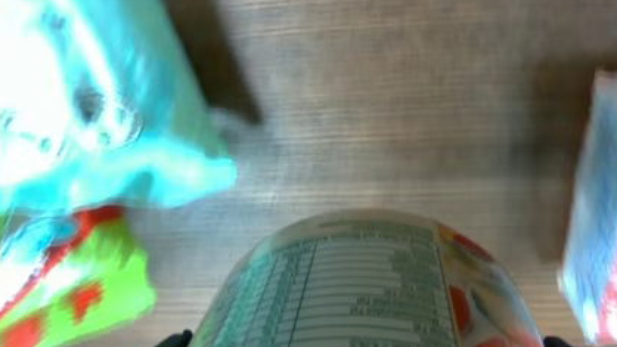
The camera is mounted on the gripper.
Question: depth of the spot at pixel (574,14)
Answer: Approx. 104 mm.

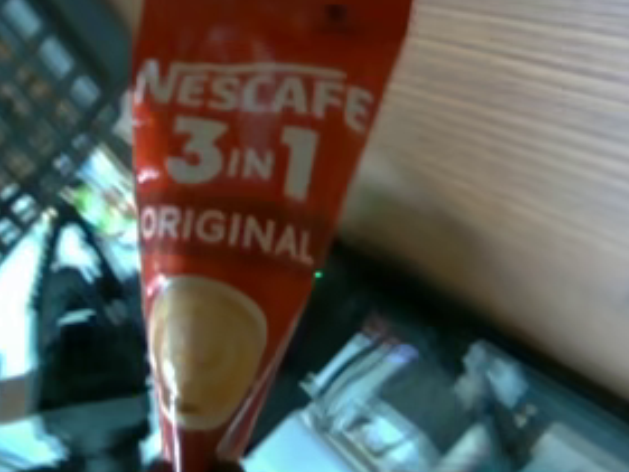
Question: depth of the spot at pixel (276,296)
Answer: Approx. 86 mm.

